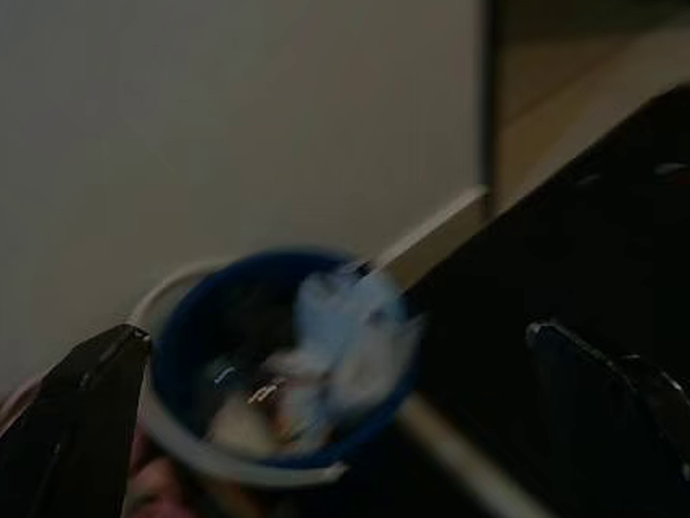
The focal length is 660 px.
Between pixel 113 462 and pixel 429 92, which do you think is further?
pixel 429 92

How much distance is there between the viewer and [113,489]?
9.0 cm

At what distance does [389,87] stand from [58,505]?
35.10 inches

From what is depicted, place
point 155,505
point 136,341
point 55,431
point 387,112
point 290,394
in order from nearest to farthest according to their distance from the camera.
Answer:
1. point 55,431
2. point 136,341
3. point 155,505
4. point 290,394
5. point 387,112

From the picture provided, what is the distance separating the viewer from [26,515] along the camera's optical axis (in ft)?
0.212

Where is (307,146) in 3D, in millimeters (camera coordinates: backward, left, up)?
(-876, 50, 149)

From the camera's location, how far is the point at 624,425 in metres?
0.085

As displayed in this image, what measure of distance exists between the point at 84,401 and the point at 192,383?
738 mm

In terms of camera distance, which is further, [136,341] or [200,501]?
[200,501]

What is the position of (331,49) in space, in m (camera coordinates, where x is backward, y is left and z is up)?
(-0.821, 0.017, 0.260)

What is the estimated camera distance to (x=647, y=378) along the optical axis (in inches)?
3.41

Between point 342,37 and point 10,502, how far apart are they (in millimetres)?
816

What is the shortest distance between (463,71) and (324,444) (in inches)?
23.02

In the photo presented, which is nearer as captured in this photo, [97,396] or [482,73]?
[97,396]

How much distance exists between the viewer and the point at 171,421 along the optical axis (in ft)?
2.257

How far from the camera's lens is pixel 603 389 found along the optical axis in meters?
0.090

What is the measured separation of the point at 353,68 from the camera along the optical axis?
858 mm

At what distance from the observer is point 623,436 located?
85 millimetres

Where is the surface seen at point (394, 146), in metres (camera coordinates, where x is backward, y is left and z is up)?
(-0.989, -0.072, 0.167)

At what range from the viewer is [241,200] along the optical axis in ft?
2.793

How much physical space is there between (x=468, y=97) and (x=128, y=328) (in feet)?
3.280

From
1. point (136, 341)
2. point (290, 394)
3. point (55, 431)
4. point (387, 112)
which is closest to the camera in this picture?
point (55, 431)

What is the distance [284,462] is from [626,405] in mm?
636
